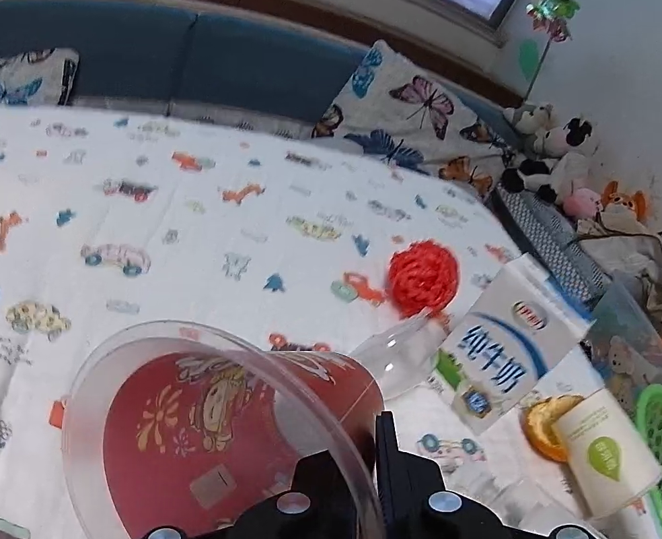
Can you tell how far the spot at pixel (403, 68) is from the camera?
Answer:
42.8 in
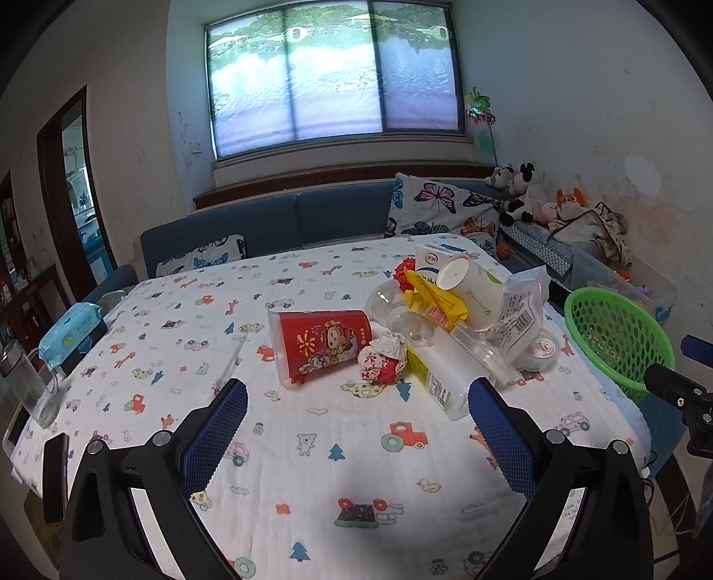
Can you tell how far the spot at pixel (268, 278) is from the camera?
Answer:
22.4 in
